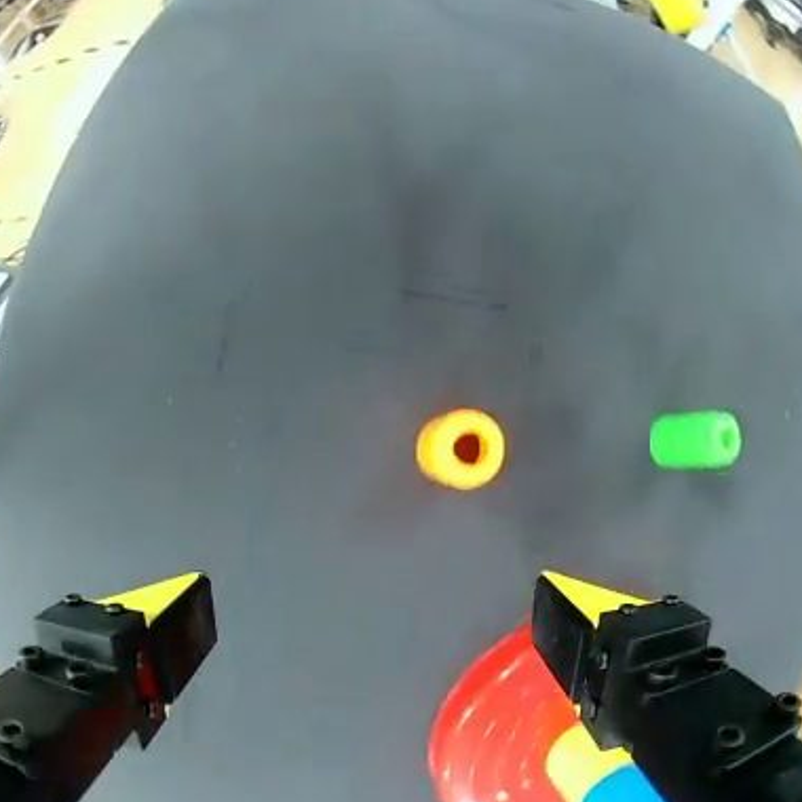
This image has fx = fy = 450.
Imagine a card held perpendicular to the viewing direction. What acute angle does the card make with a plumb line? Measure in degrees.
83°
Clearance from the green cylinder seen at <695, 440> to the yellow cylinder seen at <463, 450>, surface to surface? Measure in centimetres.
10.5 centimetres
